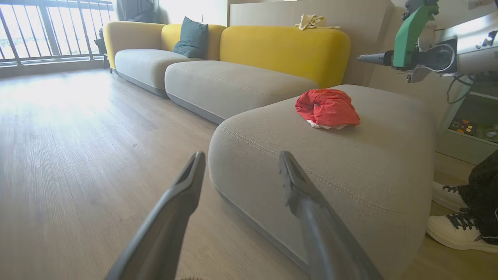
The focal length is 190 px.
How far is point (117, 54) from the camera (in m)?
2.060
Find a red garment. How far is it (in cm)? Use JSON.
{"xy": [324, 106], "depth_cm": 51.5}
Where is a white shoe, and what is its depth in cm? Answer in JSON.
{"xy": [446, 197], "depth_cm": 82.2}
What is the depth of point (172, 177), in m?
0.838
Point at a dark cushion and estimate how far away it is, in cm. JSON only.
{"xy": [191, 47], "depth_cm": 179.9}
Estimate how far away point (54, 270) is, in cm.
47.3
